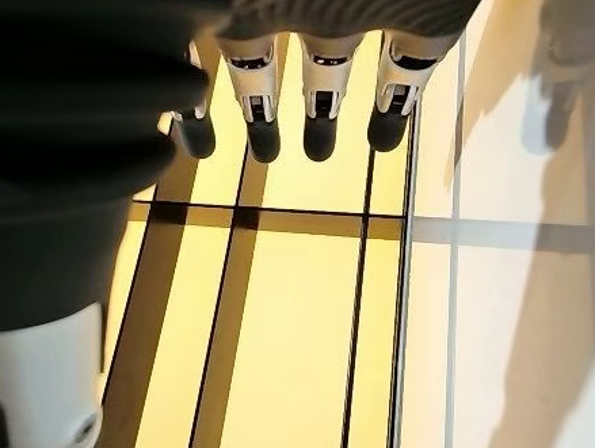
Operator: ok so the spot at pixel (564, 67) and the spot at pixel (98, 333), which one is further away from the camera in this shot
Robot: spot at pixel (564, 67)
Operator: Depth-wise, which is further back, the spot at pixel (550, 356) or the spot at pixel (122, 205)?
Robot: spot at pixel (550, 356)
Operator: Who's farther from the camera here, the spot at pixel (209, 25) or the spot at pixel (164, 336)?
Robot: spot at pixel (164, 336)
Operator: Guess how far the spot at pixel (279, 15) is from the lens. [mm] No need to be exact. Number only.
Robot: 91
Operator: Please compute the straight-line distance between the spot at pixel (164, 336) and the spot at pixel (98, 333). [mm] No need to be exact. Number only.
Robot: 730
